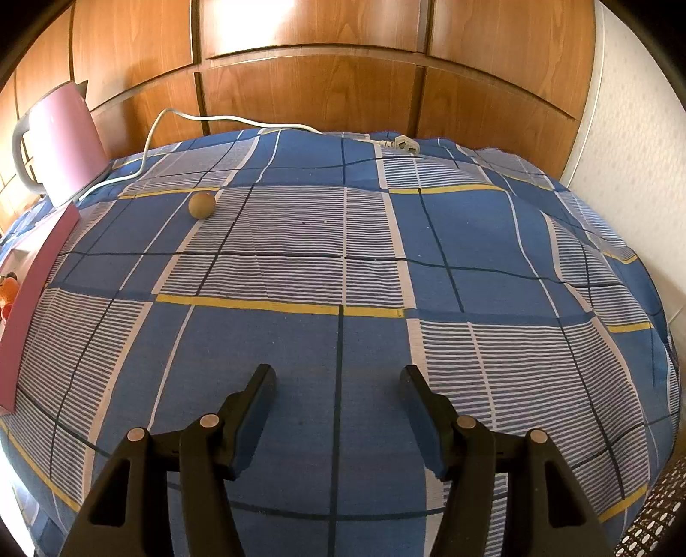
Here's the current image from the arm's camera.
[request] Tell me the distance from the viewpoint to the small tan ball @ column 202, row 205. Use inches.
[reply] 7.9in
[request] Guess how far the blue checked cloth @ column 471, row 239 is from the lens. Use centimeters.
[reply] 20.6cm
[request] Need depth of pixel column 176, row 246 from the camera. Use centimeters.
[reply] 18.6cm
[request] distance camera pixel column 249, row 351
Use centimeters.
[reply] 13.1cm
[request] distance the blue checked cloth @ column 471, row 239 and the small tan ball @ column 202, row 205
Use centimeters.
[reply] 23.9cm
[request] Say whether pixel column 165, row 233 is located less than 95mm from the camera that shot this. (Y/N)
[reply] N
